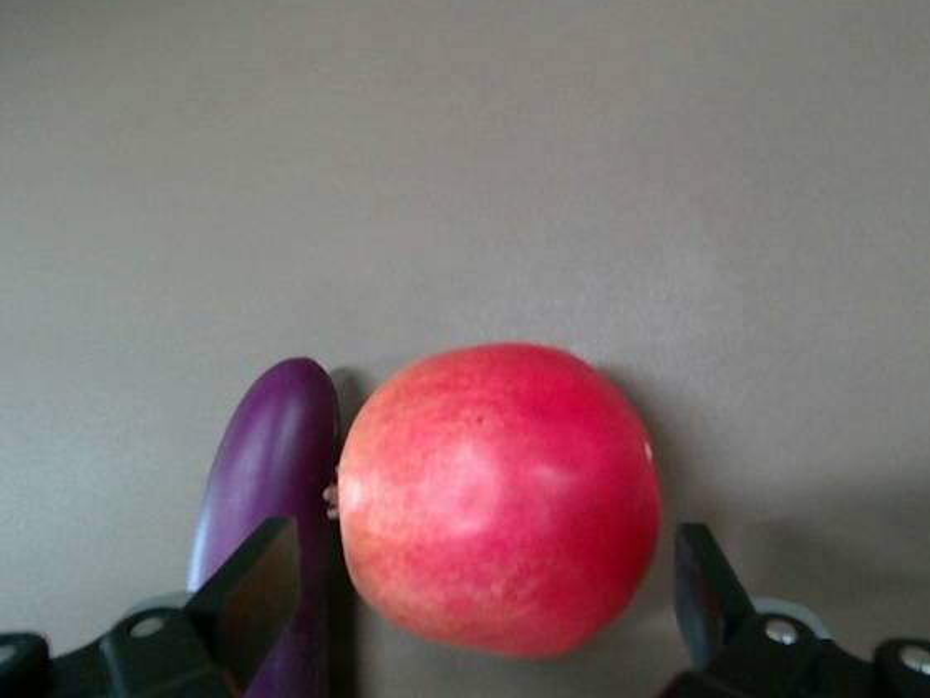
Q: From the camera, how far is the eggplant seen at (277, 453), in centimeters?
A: Somewhere near 19.0 centimeters.
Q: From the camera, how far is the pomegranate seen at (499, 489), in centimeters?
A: Somewhere near 13.5 centimeters.
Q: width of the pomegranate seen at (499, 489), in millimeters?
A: 76 millimeters
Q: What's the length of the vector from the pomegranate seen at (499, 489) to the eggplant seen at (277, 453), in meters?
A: About 0.088 meters, straight-line.
